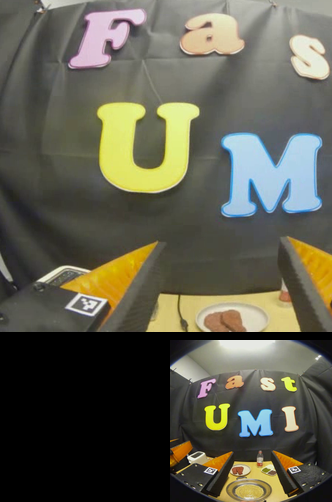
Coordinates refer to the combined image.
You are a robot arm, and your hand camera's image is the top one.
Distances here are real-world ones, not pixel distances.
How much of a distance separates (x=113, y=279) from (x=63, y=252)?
2.713 feet

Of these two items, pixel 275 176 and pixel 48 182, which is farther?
pixel 48 182

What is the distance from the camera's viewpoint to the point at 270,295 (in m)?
0.65

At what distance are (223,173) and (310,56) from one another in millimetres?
653

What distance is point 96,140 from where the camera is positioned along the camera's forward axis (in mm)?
765

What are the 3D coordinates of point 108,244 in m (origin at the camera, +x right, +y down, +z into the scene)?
(-0.208, 0.309, 0.758)

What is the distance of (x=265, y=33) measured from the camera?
75.0 centimetres

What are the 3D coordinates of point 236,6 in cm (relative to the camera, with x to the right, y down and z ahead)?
(28.7, -83.4, 80.9)

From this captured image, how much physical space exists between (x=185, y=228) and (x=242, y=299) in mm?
362

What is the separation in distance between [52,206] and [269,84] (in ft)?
3.04

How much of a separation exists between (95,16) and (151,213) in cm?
101.6

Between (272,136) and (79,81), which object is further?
(79,81)

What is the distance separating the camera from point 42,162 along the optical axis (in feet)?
2.56

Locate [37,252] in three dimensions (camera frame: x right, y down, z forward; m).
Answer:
(-0.532, 0.401, 0.778)

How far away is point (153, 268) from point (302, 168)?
0.70m

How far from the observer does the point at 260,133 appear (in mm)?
701

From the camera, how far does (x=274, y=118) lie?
0.70 metres

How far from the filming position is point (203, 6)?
2.762ft

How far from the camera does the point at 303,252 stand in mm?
115

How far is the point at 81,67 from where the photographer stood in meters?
0.81

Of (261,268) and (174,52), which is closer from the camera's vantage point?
(261,268)
